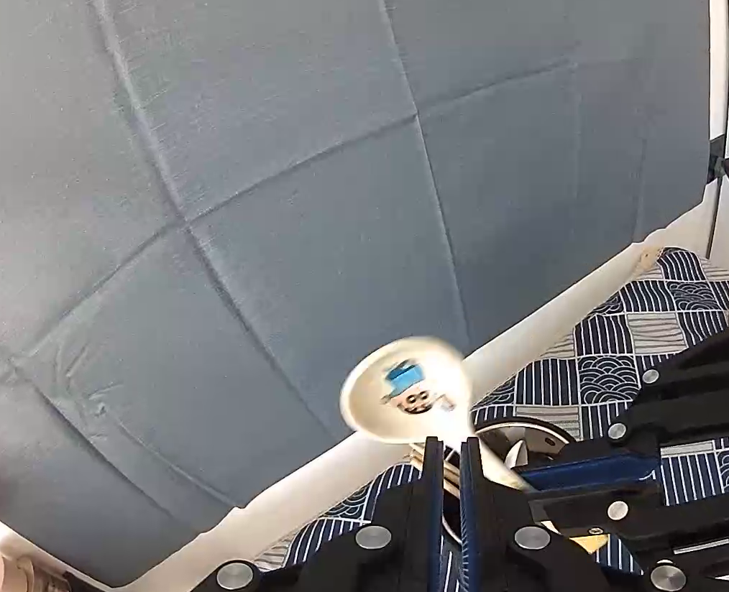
**Question:** Find the depth of the surface at x=505, y=422.
**Answer:** 11.1 inches

**Question:** depth from camera for the surface at x=553, y=59
**Answer:** 15.2 inches

**Question:** Identify the one closer to the camera: the surface at x=197, y=198 or the surface at x=410, y=246.
**Answer:** the surface at x=197, y=198

**Question:** depth check: the surface at x=218, y=19 vs the surface at x=299, y=69, which is farther
**Answer:** the surface at x=299, y=69

